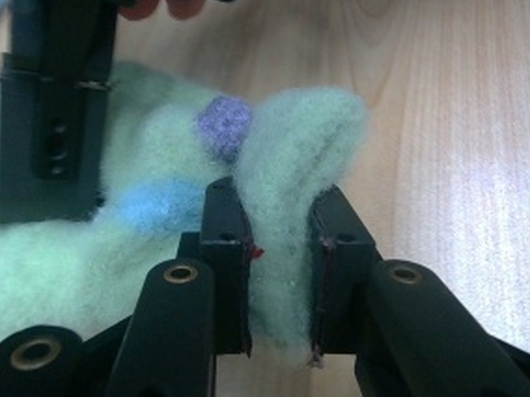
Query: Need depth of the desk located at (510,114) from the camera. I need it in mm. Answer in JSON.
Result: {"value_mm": 137}
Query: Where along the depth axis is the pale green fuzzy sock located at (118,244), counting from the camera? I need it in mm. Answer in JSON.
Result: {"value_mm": 88}
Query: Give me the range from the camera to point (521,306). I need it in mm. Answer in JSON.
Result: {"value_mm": 112}
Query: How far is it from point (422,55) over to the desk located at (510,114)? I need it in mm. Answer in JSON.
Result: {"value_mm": 37}
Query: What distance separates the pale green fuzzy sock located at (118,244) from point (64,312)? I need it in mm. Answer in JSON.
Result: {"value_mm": 18}
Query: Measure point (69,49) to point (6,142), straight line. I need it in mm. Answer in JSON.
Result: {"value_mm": 25}
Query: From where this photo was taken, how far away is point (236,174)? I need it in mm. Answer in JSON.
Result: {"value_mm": 94}
